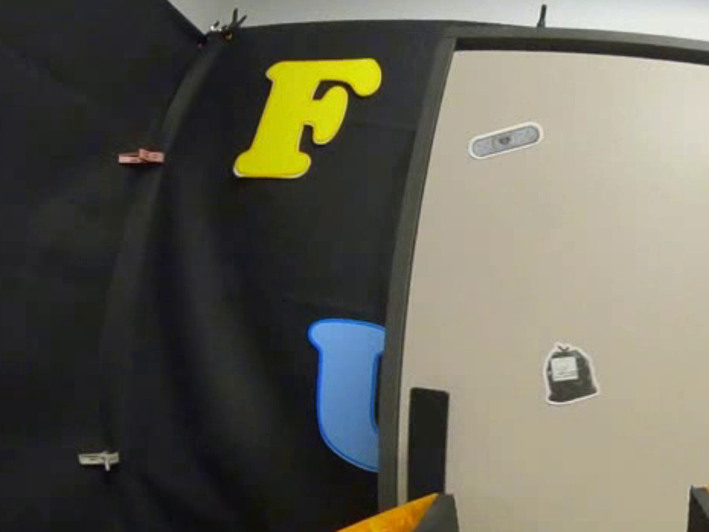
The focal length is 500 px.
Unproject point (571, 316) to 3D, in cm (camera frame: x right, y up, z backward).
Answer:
(16.1, -4.4, -34.9)

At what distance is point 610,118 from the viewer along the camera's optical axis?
0.364 metres

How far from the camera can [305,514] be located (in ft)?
2.967

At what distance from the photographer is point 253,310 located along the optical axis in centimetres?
100.0

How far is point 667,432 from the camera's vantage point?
303 millimetres

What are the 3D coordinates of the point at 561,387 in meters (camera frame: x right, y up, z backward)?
(0.151, -0.107, -0.342)

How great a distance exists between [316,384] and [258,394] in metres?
0.131

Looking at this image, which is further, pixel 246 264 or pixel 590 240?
pixel 246 264

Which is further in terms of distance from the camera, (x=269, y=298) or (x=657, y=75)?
(x=269, y=298)

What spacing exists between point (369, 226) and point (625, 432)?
0.697m

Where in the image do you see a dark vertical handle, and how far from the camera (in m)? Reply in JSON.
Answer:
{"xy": [427, 441], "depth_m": 0.371}

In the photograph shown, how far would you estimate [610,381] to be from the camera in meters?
0.328

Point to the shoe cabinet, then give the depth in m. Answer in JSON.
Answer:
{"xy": [624, 372], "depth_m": 0.325}

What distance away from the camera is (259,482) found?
36.95 inches

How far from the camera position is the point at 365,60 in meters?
1.026

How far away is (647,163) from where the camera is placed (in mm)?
345

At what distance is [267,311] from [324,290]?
0.428 ft

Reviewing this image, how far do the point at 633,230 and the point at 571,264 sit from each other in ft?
0.194
